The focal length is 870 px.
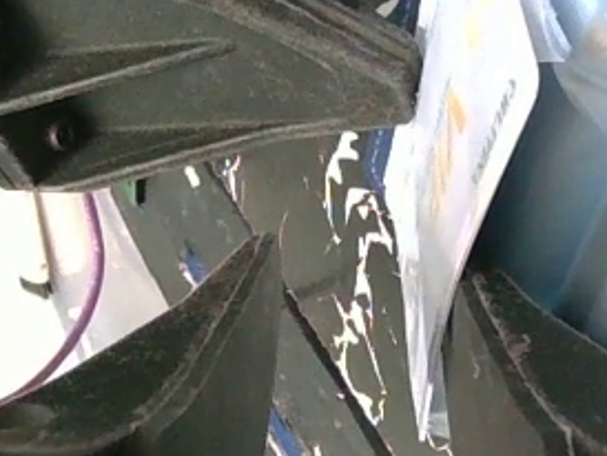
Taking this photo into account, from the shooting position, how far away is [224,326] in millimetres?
103

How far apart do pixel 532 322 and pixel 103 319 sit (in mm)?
553

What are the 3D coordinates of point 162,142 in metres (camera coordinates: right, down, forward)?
(-0.028, -0.018, 0.178)

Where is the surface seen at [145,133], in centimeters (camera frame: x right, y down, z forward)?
(-3.2, -2.0, 18.1)

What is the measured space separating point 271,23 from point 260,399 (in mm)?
65

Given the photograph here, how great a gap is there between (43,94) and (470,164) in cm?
8.3

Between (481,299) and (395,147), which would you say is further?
(395,147)

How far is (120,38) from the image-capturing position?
0.530 ft

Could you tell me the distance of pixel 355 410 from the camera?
0.927 feet

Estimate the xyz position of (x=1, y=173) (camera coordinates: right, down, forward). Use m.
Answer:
(-0.061, -0.011, 0.182)

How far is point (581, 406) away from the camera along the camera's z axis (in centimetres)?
7.8

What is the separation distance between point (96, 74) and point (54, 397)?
92 millimetres

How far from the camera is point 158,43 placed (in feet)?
0.53

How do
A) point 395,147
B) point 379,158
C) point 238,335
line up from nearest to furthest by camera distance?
point 238,335 → point 395,147 → point 379,158

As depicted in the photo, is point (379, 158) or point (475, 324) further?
point (379, 158)

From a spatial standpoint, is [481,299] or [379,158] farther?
[379,158]

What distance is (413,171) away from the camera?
0.535ft

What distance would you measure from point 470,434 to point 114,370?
0.147 ft

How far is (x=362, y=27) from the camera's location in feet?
0.52

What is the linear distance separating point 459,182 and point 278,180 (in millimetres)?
143

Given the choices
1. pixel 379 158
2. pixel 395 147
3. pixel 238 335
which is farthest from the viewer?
pixel 379 158

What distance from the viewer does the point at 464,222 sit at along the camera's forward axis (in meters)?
0.13

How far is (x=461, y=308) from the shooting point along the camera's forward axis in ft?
0.37
